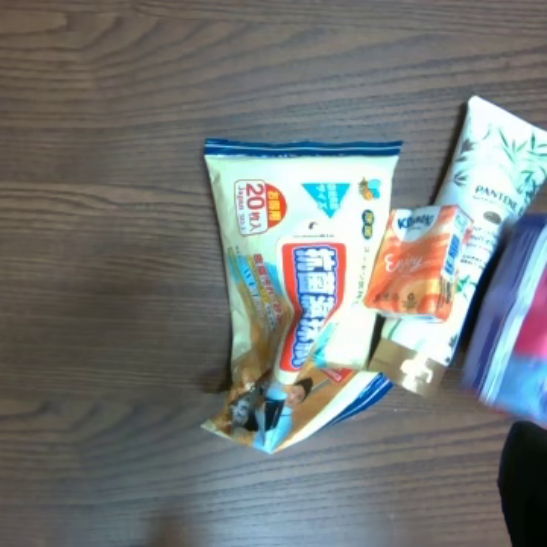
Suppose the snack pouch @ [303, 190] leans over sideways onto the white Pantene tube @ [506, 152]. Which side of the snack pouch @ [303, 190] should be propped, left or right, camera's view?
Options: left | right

right

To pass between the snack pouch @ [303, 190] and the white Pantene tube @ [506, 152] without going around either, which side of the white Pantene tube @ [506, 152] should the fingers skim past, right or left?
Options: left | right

left

